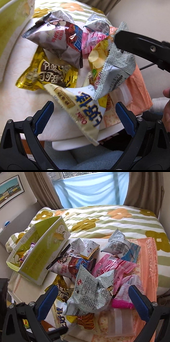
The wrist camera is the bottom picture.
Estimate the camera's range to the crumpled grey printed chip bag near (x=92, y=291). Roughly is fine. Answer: 122 millimeters
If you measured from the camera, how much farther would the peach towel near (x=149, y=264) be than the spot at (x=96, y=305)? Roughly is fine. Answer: 99 millimeters
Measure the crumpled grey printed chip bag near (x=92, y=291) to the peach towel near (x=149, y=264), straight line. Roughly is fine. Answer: 212 millimeters
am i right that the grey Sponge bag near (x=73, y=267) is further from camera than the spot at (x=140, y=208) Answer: No
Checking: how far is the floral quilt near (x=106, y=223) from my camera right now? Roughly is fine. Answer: 707 millimeters
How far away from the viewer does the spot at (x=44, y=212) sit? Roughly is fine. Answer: 1114 millimeters
